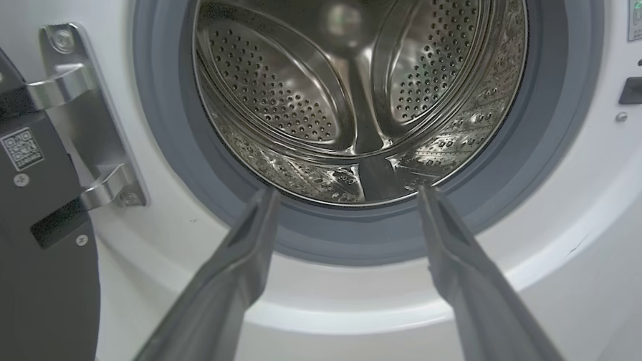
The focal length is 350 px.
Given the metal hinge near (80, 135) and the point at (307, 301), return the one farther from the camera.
The point at (307, 301).
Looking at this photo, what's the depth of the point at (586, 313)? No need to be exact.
38 centimeters.
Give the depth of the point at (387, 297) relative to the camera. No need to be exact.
39 centimeters.
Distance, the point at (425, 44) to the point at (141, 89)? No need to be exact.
51 centimeters.
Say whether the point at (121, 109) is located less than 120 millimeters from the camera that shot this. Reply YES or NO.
NO.
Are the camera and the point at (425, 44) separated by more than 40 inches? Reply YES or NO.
NO.
